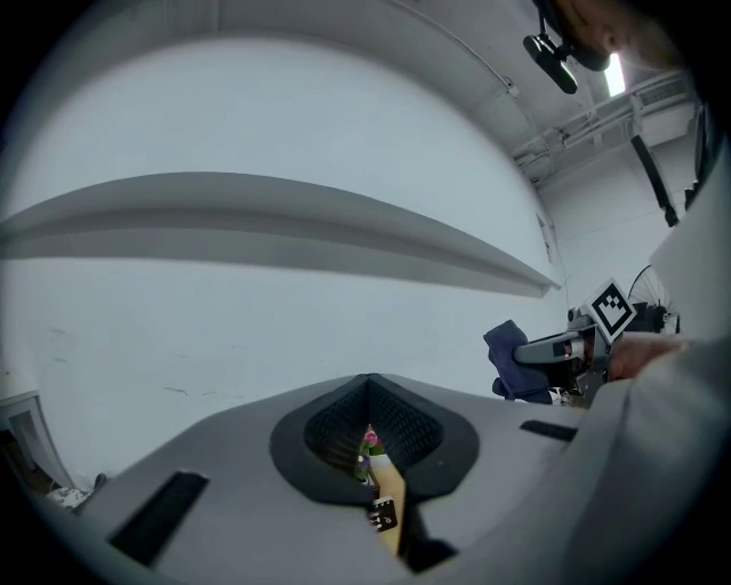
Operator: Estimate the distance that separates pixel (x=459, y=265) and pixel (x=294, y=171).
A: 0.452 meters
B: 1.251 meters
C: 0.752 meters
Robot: C
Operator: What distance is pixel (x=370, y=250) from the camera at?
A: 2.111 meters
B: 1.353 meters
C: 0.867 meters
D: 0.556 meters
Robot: D
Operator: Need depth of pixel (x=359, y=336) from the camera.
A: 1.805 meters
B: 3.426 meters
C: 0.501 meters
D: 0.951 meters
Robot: C
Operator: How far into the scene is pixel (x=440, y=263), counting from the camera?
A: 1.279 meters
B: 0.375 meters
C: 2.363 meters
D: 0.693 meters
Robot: D
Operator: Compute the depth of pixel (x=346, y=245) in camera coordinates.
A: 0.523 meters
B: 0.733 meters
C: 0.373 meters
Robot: A
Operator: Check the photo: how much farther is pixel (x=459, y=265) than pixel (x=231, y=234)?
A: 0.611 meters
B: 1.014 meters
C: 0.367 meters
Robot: C
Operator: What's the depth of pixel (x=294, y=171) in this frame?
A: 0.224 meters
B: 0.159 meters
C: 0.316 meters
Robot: C
